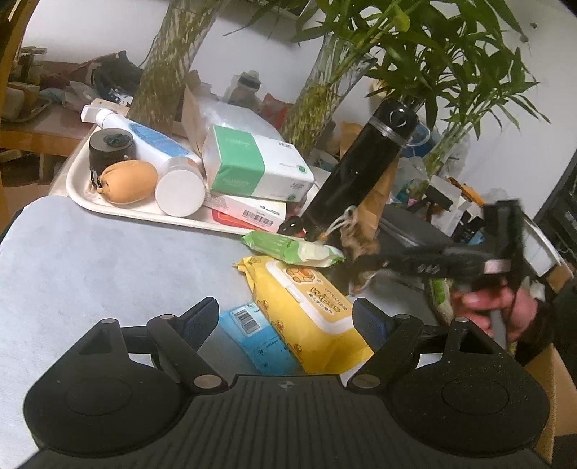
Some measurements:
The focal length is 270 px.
- If every pixel's x is replaced by the image width minus x, which side of the yellow wipes pack @ column 306, row 306 does the orange pouch land on, left or right?
= right
- Does nudging the blue packet @ column 255, row 335 on its left side, as the camera sees it, move it farther or closer, relative to the orange pouch?
= farther
